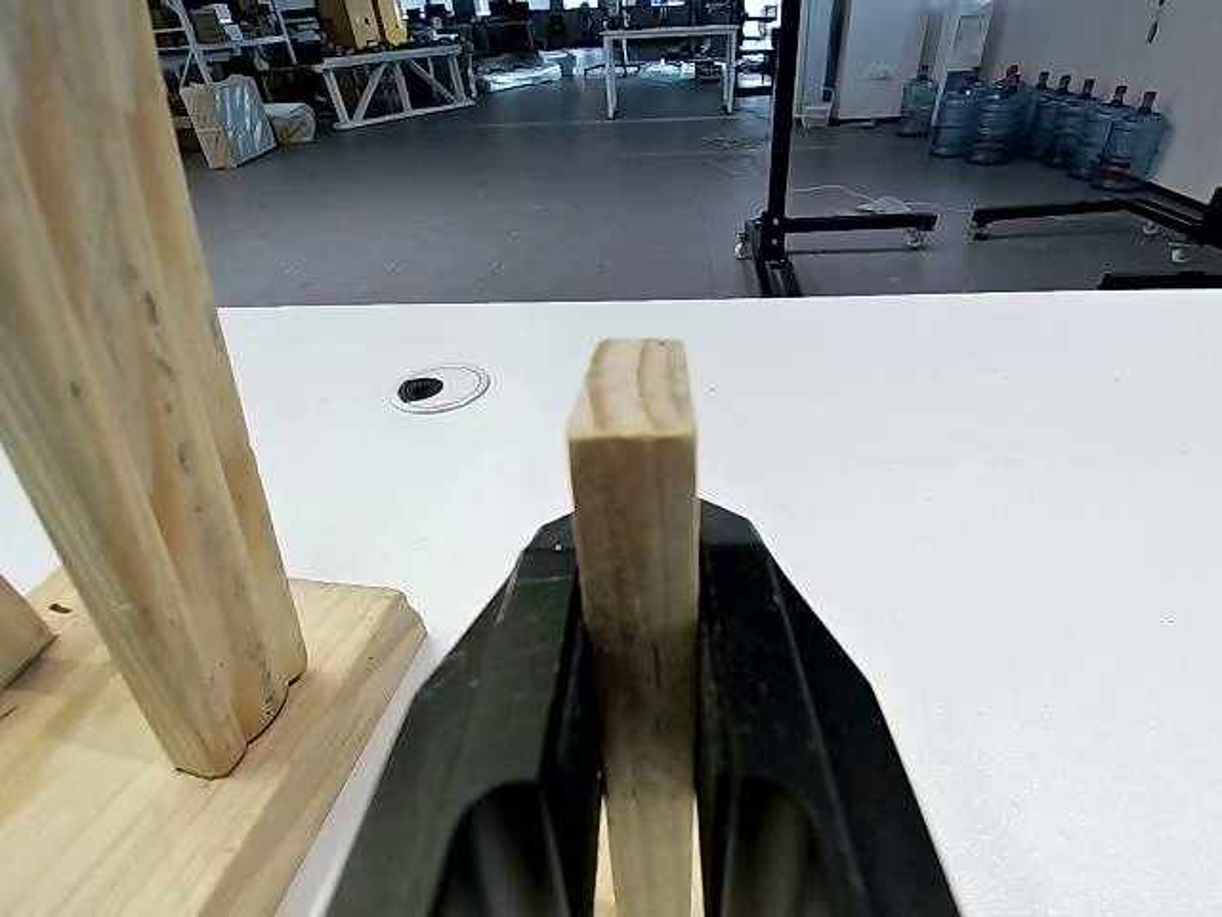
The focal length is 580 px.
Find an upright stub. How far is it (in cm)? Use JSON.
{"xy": [636, 440], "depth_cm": 5.8}
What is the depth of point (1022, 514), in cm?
25.3
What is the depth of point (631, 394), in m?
0.066
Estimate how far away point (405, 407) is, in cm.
34.7
